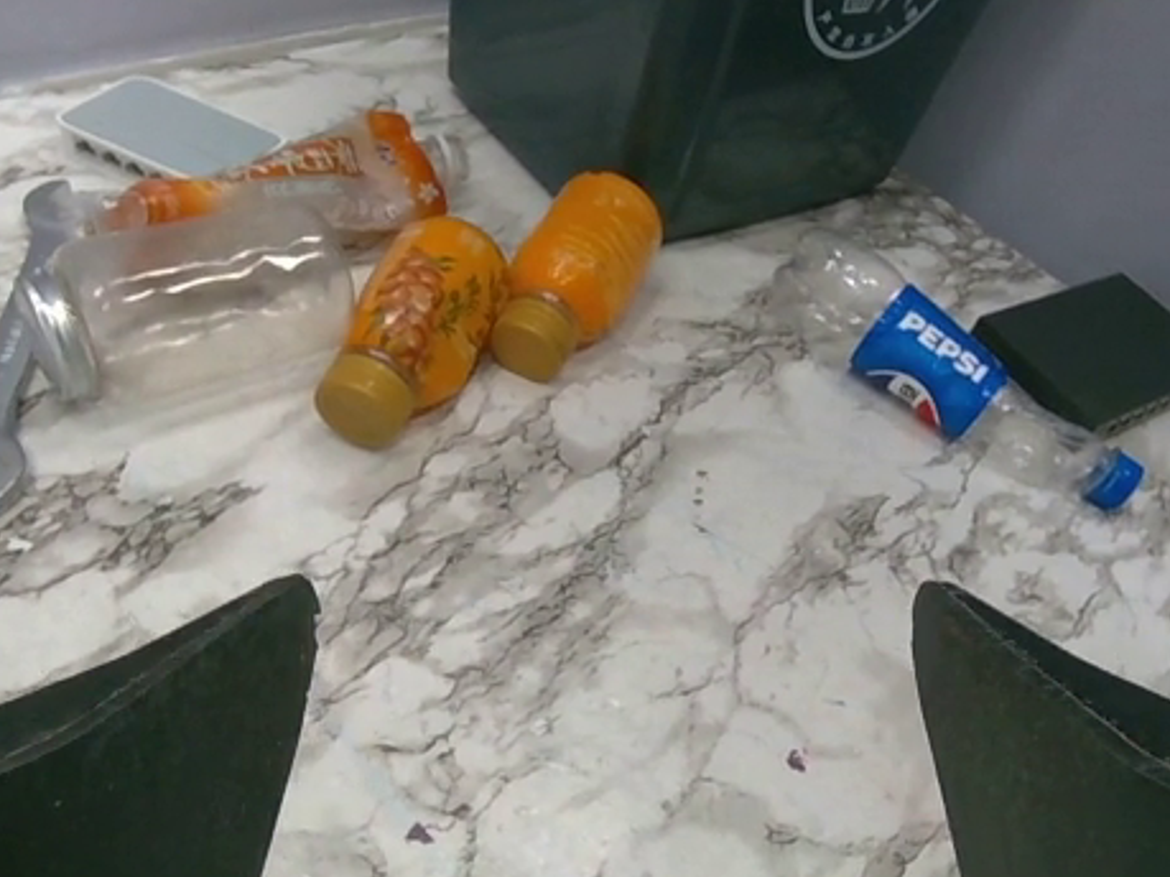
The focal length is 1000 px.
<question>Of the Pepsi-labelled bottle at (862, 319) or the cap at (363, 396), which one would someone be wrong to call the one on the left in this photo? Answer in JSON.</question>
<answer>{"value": "the Pepsi-labelled bottle"}</answer>
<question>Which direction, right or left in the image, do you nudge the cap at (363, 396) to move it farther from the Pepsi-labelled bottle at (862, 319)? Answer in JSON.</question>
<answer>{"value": "left"}</answer>
